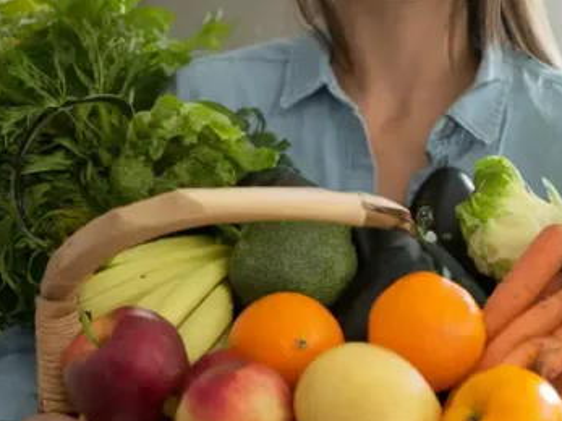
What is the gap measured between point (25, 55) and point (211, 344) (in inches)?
12.1

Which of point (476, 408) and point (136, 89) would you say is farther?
point (136, 89)

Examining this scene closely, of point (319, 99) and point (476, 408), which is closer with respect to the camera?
point (476, 408)

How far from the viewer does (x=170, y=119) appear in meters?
1.29

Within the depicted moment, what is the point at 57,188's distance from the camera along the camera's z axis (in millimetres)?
1312

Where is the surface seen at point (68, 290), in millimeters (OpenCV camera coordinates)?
(-135, 51, 1164)

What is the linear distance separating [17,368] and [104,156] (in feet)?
0.58

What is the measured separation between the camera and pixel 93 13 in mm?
1446

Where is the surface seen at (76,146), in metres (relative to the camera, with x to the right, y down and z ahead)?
(-0.15, -0.05, 1.32)

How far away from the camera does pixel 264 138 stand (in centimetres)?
139

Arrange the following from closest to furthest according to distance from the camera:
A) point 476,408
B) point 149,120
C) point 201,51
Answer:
1. point 476,408
2. point 149,120
3. point 201,51

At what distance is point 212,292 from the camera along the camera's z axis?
1243 mm

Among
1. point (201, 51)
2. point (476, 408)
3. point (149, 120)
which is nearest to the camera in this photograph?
point (476, 408)

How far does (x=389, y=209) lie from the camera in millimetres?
1164

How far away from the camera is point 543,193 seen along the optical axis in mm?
1430

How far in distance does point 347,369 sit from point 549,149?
43cm

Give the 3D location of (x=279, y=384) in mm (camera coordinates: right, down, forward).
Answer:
(-1, 105, 1087)

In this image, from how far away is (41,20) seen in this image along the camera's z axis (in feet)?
4.75

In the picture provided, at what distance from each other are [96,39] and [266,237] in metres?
0.29

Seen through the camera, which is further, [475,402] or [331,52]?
[331,52]

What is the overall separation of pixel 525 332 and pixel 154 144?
0.30 metres

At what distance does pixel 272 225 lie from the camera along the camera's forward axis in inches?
48.0

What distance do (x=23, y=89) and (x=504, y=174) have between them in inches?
14.9
